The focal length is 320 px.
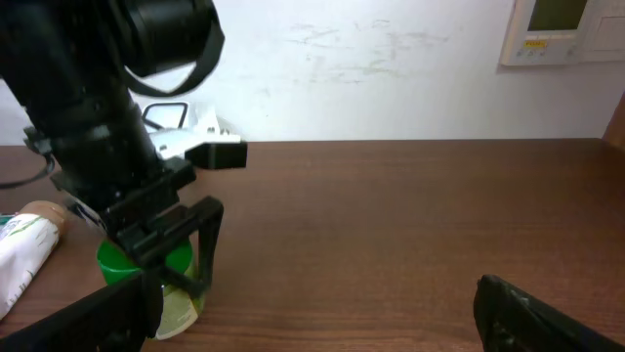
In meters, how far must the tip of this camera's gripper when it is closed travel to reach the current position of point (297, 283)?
0.233

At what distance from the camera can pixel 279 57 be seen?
55.7 cm

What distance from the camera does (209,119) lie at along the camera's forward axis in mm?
614

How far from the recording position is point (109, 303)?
0.075 metres

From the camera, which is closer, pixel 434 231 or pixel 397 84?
pixel 434 231

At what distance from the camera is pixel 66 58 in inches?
6.59

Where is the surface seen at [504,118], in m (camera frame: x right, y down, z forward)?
(0.374, -0.107, 0.604)

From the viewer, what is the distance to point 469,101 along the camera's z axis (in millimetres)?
588

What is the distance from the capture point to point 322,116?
61.0 centimetres

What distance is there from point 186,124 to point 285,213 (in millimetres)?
241

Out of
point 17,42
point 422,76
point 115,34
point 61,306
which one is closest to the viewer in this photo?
point 17,42

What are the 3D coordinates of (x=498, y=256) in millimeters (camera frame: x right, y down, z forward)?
(206, 89, 343)

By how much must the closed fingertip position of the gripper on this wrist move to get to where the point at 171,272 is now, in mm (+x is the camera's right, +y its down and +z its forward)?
(-94, 31, 119)

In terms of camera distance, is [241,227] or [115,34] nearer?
[115,34]

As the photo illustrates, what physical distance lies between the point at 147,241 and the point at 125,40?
0.380 feet

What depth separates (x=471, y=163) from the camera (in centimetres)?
53.3

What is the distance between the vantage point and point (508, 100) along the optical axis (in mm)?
585

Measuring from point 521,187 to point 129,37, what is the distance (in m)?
0.515

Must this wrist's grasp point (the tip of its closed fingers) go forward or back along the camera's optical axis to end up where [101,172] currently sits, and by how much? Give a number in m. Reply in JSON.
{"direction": "forward", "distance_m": 0.097}

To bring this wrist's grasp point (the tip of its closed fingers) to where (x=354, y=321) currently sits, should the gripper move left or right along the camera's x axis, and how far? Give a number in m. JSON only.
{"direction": "right", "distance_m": 0.040}

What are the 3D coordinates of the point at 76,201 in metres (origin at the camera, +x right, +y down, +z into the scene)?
(-0.147, 0.017, 0.198)

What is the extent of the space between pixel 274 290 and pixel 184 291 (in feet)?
0.295

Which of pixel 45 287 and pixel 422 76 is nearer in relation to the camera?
pixel 45 287

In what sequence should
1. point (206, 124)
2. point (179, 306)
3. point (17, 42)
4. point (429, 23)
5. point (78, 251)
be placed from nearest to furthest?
point (17, 42) → point (179, 306) → point (78, 251) → point (429, 23) → point (206, 124)

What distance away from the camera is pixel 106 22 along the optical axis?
17.6 centimetres

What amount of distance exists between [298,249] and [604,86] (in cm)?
63.4

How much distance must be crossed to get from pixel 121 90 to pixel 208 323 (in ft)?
0.664
